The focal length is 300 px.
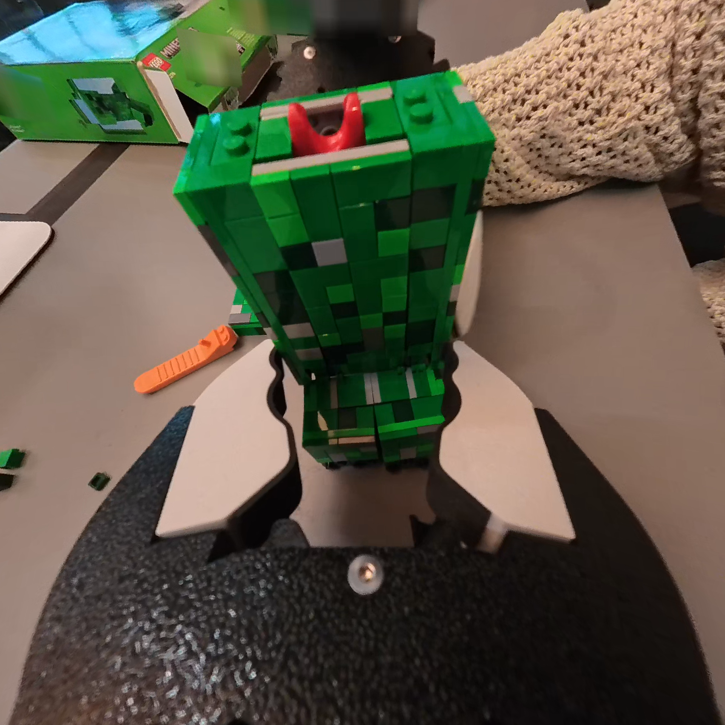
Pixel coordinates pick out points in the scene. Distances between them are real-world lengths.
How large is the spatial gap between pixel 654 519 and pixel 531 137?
24.9 centimetres

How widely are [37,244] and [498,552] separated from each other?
0.440m

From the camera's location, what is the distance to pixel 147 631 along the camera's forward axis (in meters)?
0.043

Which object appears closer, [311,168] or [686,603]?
[311,168]

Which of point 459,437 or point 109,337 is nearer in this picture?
point 459,437

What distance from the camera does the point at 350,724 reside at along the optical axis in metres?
0.036

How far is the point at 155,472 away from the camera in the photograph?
2.74 inches

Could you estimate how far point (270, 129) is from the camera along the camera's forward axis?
2.74 inches

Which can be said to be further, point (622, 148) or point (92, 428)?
point (622, 148)

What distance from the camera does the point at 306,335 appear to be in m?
0.108

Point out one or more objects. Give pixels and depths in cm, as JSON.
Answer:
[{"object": "orange brick separator", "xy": [184, 361], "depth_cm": 21.1}, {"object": "green set box", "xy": [78, 98], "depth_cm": 34.2}, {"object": "short green legs", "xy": [372, 423], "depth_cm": 12.7}, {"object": "knitted sleeve", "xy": [588, 118], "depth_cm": 21.4}]

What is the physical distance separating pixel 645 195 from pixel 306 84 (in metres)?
0.278

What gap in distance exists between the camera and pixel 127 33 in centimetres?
34.2

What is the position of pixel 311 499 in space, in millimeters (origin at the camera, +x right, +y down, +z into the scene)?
(-28, 75, 166)

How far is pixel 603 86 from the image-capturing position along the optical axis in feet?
0.681

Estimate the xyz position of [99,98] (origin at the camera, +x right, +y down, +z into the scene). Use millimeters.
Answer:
(-291, -292, 336)

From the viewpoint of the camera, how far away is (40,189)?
0.350 m

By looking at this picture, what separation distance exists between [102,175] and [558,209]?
481mm
